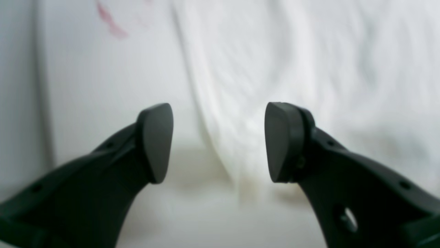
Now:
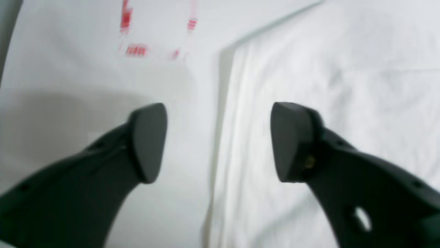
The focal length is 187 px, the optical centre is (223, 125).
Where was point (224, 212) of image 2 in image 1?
[214, 123]
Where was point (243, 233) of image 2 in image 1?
[233, 134]
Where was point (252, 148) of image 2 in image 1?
[221, 71]
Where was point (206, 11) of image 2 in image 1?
out of view
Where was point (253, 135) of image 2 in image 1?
[218, 61]
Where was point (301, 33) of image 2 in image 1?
out of view
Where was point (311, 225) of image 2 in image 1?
hidden
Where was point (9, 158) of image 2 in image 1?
[69, 139]
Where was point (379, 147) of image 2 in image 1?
[321, 29]
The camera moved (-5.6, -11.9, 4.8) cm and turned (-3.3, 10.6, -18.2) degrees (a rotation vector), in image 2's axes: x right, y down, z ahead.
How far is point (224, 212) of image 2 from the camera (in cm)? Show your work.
In image 1: (214, 123)
Lens distortion: small
Without the rotation = (214, 123) rotated by (3.3, -10.6, 18.2) degrees = (182, 104)
Shift in y = 104 − 212 = -108 px
Pixels from centre = 104 − 125 = -21 px
Depth = (focal length × move down − pixels from centre × move ahead) ÷ shift = (187 × (-11.9) − (-21) × 4.8) ÷ (-108) = (-2225.3 − (-100.8)) ÷ (-108) = -2124.5 ÷ (-108) = 19.7 cm
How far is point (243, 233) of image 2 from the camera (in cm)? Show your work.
In image 1: (233, 134)
Lens distortion: small
Without the rotation = (233, 134) rotated by (3.3, -10.6, 18.2) degrees = (197, 121)
Shift in y = 121 − 233 = -112 px
Pixels from centre = 121 − 125 = -4 px
Depth = (focal length × move down − pixels from centre × move ahead) ÷ shift = (187 × (-11.9) − (-4) × 4.8) ÷ (-112) = (-2225.3 − (-19.2)) ÷ (-112) = -2206.1 ÷ (-112) = 19.7 cm
